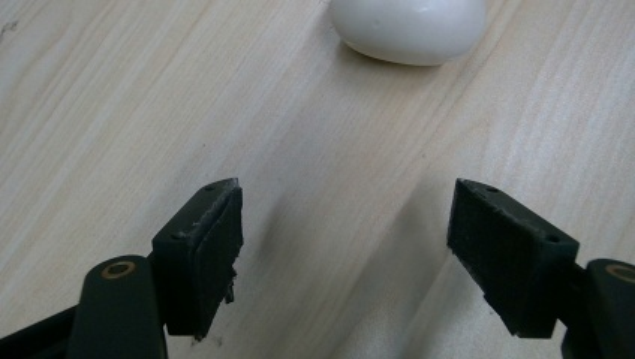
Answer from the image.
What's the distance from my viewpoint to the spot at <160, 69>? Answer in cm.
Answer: 13.5 centimetres.
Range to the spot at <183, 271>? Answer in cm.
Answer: 6.6 centimetres.
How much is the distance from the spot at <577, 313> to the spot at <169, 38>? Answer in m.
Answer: 0.160 metres.
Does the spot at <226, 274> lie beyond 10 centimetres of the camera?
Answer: No.
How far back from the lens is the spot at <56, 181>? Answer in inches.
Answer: 5.1 inches.
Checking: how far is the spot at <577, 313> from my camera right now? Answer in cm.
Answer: 6.1 centimetres.
